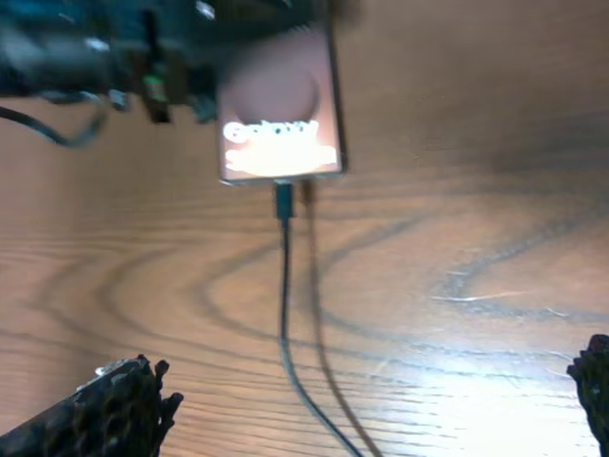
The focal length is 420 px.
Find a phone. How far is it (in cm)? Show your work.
Location: (280, 129)
Edges: (219, 106), (338, 94)
Span in pixels = √((338 − 219)² + (106 − 94)²) = 120 px
Actual span ≈ 7.5 cm
Distance from the camera = focal length × actual span ÷ span in pixels = 420 × 7.5 ÷ 120 = 26.2 cm
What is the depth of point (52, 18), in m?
0.197
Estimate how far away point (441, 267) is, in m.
0.242
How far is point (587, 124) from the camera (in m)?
0.217
